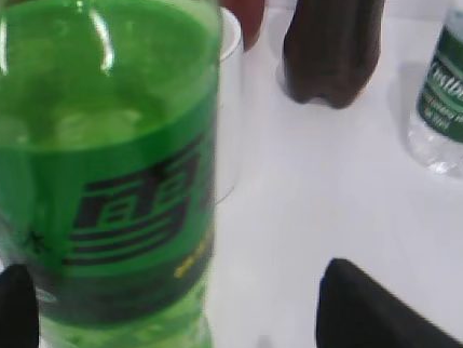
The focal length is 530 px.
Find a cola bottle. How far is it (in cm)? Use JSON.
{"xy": [335, 32], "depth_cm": 26.8}
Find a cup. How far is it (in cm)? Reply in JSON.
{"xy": [231, 160], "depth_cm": 23.8}
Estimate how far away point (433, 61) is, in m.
0.245
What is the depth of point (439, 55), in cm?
23.9
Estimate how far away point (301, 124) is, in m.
0.275
